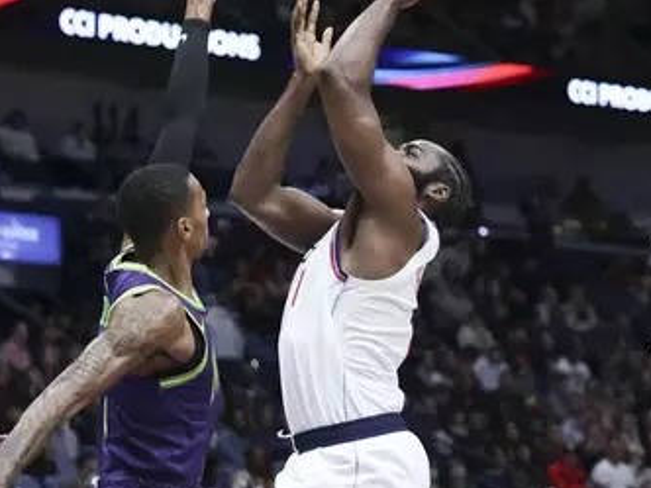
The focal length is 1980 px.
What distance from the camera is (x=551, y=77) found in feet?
80.3

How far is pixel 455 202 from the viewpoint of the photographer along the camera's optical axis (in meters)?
6.14

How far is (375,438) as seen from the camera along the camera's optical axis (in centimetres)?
576

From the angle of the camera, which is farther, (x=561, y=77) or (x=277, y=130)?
(x=561, y=77)

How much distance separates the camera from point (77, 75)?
77.2 ft

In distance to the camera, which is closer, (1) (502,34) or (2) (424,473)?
(2) (424,473)

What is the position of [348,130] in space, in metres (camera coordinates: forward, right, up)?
(5.61, 0.06, 0.32)

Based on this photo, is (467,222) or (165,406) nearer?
(165,406)

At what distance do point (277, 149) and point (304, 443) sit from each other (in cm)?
92

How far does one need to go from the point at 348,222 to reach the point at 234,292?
42.4ft

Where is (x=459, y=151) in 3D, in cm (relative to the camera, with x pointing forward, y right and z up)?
(2424, 164, 113)

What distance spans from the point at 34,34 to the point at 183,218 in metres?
15.7

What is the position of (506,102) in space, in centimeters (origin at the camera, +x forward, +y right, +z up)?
(2585, 236, 184)

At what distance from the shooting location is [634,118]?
27295mm

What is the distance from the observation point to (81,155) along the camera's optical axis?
2046 cm

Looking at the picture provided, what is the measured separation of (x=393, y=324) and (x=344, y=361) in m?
0.19

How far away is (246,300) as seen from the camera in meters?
18.7

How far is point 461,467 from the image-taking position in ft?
56.2

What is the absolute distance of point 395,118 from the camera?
1030 inches

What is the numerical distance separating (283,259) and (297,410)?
46.9ft

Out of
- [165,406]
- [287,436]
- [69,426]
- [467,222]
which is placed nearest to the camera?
[165,406]

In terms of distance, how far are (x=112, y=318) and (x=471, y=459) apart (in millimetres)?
13287

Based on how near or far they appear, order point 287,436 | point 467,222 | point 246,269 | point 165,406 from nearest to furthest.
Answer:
point 165,406, point 287,436, point 246,269, point 467,222
